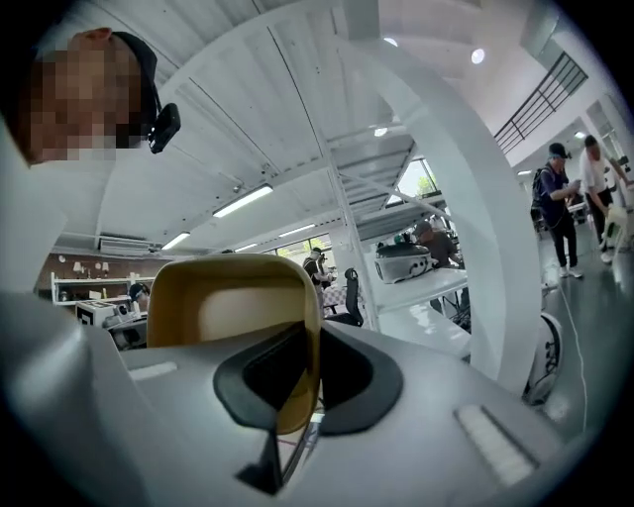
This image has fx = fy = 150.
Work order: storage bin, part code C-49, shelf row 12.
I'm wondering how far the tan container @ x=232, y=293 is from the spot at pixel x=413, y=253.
Around 1.13 metres, point to point.
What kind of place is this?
A large indoor workshop or lab
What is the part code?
The part code is C-49.
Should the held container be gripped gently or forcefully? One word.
Gently
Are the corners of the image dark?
Yes, the fisheye view leaves the corners dark.
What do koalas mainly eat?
Eucalyptus leaves
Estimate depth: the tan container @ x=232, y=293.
Close to 0.14 metres.
